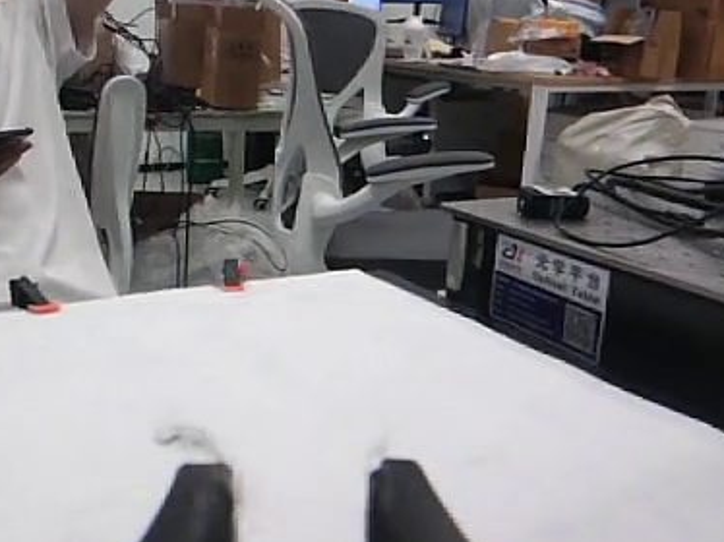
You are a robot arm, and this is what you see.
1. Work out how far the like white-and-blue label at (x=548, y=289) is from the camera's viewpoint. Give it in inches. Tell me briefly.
The range from the camera to the like white-and-blue label at (x=548, y=289) is 28 inches.
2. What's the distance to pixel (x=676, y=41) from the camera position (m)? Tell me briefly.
Relative to the camera, pixel (x=676, y=41) sits at a depth of 3.38 meters.
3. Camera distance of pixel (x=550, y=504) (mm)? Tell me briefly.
Along the camera's viewing axis, pixel (x=550, y=504) is 433 millimeters out.
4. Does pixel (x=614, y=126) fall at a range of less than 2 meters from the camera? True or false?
false
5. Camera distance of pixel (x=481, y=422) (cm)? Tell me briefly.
Relative to the camera, pixel (x=481, y=422) sits at a depth of 51 centimeters.
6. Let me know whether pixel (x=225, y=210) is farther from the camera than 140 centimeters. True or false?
true
